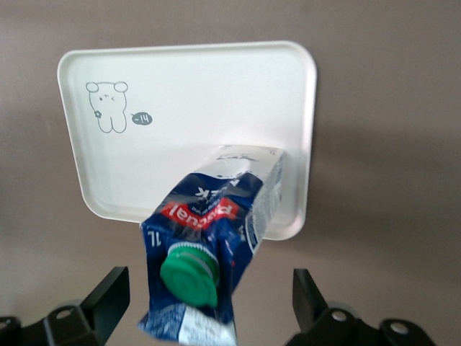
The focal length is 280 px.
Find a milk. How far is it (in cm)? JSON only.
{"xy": [216, 216], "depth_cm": 16.1}
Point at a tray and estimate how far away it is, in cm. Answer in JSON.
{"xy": [187, 108], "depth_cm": 32.5}
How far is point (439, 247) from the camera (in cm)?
30.4
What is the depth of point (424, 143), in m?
0.275
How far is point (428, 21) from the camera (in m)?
0.244
